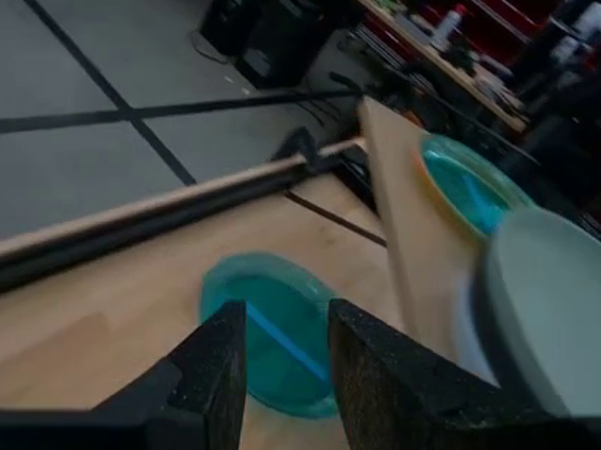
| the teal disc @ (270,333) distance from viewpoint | 0.400 m |
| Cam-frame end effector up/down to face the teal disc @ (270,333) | down |
